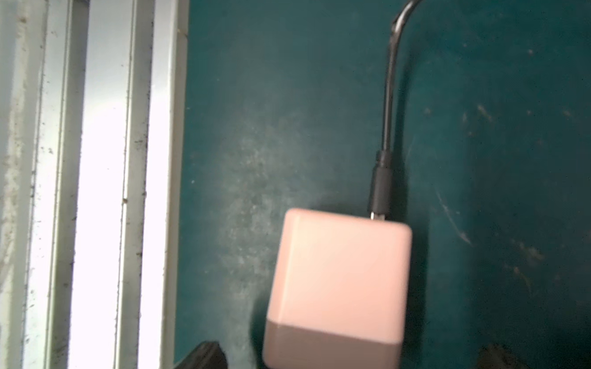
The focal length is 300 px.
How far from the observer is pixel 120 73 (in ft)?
0.46

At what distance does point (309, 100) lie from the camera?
0.398ft

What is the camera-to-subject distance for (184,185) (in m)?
0.13

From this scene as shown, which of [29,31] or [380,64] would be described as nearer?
[380,64]

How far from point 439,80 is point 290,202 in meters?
0.07

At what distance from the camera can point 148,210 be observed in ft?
0.43

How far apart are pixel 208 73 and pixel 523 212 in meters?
0.14

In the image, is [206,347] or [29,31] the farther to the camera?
[29,31]

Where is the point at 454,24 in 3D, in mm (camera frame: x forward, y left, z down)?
(111, -63, -59)

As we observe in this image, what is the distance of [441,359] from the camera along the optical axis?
0.10 meters

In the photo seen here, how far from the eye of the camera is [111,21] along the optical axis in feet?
0.47

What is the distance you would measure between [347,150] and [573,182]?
8.5 cm

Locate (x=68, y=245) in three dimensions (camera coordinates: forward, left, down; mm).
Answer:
(136, 89, 23)

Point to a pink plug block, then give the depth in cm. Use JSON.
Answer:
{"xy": [338, 294], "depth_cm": 8.6}

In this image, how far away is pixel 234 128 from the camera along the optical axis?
5.01 inches

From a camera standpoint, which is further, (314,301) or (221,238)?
(221,238)

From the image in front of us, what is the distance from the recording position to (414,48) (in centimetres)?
11.4

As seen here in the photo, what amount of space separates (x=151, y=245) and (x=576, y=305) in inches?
6.38
